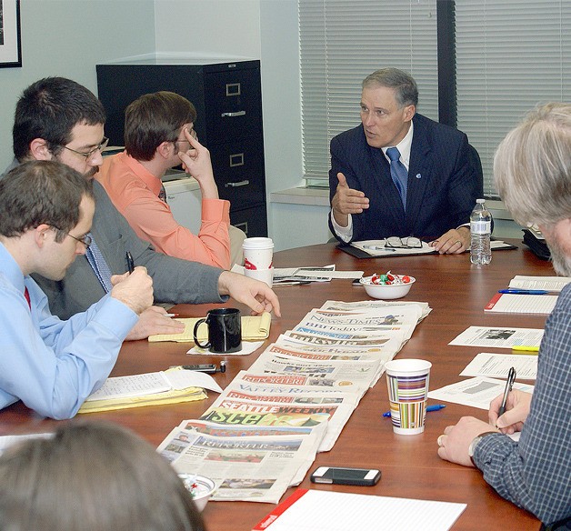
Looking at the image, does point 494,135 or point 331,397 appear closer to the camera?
point 331,397

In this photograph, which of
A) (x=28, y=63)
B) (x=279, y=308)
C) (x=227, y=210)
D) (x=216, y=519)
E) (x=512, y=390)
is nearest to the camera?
(x=216, y=519)

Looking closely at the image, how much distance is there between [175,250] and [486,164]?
225cm

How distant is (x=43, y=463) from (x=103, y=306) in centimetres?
134

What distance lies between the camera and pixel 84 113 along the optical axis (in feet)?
8.67

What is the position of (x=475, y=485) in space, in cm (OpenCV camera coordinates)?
(31, 36, 152)

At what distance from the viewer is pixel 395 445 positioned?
170cm

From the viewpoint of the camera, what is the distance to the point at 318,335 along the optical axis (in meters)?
2.38

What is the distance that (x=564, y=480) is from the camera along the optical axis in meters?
1.41

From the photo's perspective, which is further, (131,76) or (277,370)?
(131,76)

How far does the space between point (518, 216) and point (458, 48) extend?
3.54 metres

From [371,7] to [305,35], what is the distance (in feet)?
1.45

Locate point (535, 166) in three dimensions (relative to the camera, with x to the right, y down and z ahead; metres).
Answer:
(0.42, -0.16, 1.57)

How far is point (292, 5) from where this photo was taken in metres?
5.36

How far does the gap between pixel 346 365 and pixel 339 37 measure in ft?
11.7

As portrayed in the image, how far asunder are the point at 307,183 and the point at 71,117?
315 cm

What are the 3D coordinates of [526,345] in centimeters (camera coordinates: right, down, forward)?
(58, 19, 224)

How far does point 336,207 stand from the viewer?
3.75 m

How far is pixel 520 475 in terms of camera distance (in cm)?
144

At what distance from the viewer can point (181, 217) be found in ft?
15.7

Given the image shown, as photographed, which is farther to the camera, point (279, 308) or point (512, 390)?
point (279, 308)

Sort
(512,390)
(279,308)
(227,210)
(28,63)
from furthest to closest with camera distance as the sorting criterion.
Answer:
(28,63), (227,210), (279,308), (512,390)

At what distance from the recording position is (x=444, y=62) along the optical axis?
194 inches
